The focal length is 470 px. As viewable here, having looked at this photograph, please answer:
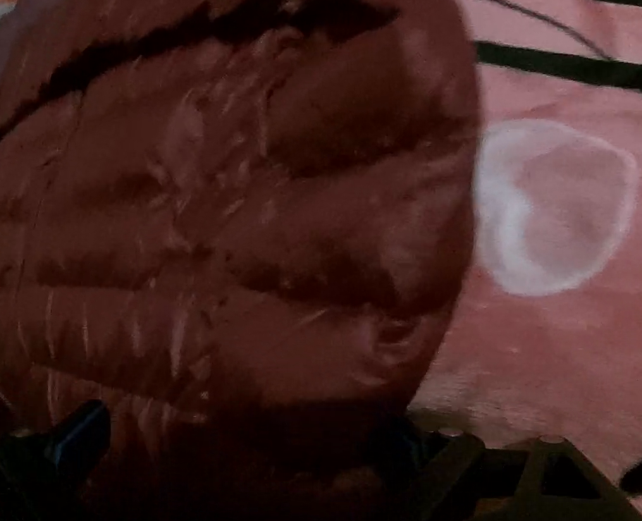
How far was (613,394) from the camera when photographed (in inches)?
4.32

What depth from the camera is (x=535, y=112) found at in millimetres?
147

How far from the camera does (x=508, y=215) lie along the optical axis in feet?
0.464

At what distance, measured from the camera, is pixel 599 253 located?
0.404 feet

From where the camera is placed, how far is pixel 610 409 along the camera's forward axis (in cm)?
10.9

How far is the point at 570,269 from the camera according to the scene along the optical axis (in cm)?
12.6

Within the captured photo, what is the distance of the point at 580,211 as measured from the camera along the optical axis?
5.10 inches

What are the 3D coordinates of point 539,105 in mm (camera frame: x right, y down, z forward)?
(78, -56, 147)

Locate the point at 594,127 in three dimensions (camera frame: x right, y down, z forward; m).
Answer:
(0.093, -0.046, 0.134)

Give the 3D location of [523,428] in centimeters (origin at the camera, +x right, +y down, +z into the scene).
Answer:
(6.0, 4.6, 12.0)

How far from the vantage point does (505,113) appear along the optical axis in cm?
15.2

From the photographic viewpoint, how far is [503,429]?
0.402 feet
